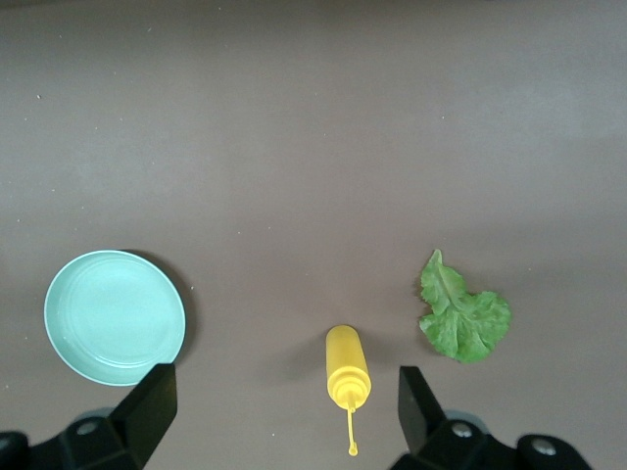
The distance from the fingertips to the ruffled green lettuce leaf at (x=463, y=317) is 0.43 m.
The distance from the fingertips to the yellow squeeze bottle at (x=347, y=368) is 0.27 m.
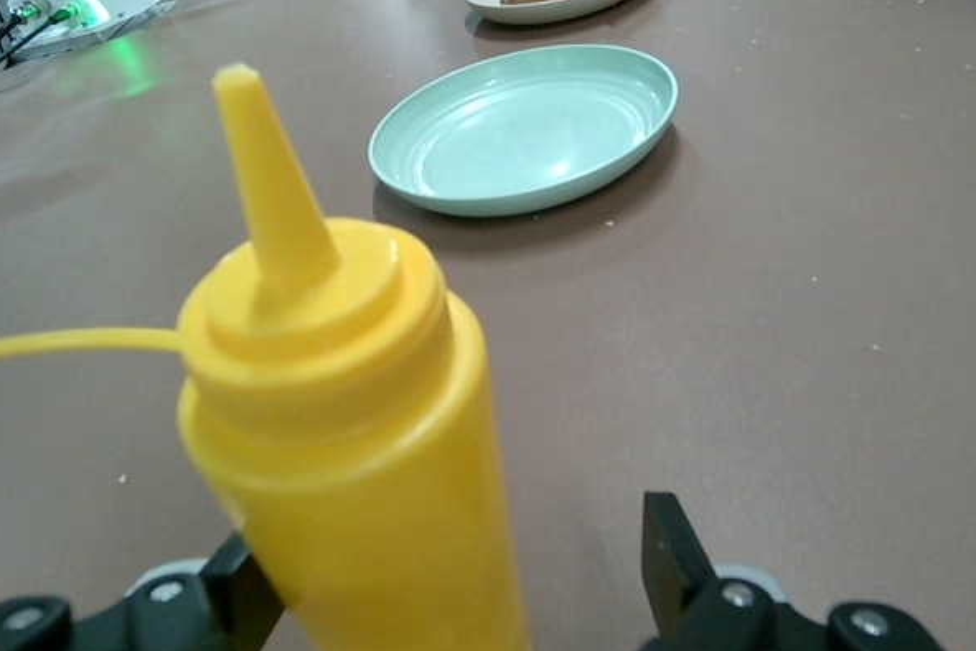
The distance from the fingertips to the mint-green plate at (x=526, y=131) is 0.30 m.
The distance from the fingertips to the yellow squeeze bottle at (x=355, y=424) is 0.09 m.
